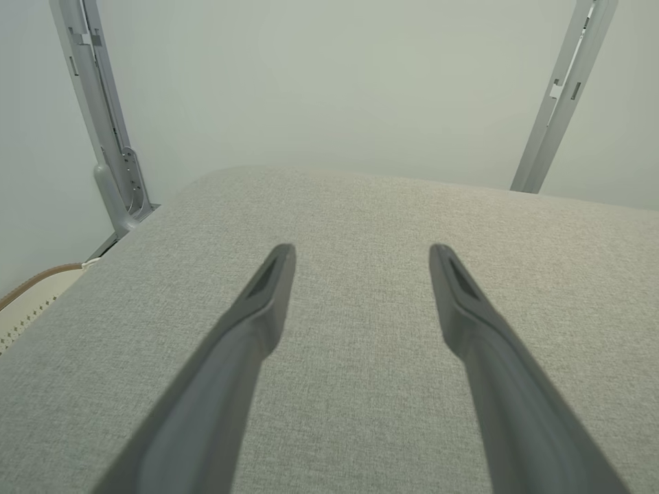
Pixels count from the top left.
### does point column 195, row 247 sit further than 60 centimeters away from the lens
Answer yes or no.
No

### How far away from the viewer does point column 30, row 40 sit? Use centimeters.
I'd estimate 54.8 centimeters.

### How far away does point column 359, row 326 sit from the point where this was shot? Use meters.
Roughly 0.264 meters.

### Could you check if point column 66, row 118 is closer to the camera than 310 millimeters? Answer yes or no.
No

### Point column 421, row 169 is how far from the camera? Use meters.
Around 0.789 meters.

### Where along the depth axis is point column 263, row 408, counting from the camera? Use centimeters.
The camera is 21.9 centimeters from point column 263, row 408.

